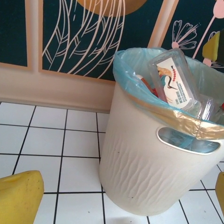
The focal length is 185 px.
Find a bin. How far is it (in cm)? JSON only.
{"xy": [142, 172], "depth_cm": 31.1}
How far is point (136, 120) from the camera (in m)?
0.266
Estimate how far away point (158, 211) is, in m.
0.405
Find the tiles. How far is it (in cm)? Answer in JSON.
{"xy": [48, 140], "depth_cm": 50.7}
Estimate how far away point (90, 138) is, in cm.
55.7
